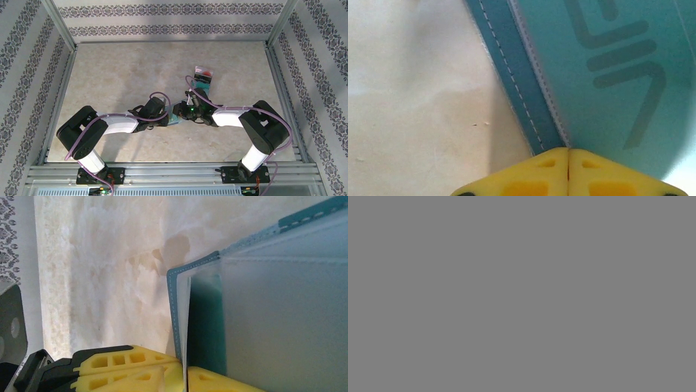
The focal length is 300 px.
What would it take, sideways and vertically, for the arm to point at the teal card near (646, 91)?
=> right: 0.9 inches, up: 1.0 inches
